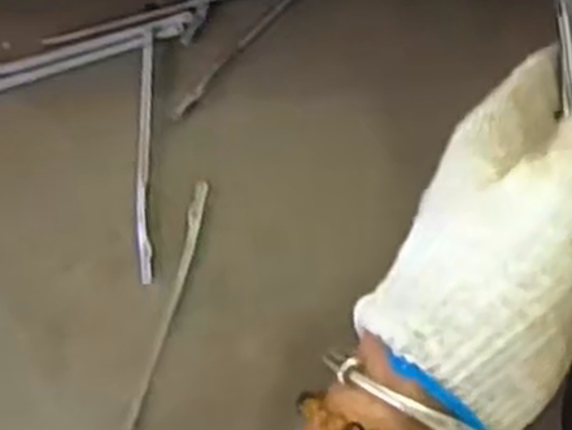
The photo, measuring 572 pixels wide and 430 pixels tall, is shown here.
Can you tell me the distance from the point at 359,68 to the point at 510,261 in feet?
0.559

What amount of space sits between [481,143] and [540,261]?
0.152 ft

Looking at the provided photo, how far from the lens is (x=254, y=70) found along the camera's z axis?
0.430 metres

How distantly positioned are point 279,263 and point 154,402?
0.072 m

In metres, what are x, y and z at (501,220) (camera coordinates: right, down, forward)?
(0.059, 0.002, 0.273)

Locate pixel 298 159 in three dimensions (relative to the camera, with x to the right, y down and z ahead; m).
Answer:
(0.007, -0.023, 0.420)

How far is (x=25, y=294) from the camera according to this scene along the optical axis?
44.1cm

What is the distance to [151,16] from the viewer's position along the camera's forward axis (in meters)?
0.443

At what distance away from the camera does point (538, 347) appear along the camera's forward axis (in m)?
0.273

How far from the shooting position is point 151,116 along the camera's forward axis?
43.5 centimetres

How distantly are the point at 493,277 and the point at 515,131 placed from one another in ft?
0.171

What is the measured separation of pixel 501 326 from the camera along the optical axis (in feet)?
0.870

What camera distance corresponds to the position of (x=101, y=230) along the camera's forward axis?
16.99 inches

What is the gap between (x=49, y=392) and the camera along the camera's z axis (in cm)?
43.0

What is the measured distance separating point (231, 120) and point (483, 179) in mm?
166

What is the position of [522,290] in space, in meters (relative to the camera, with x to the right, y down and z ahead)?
(0.063, 0.021, 0.265)

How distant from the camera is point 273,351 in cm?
41.6
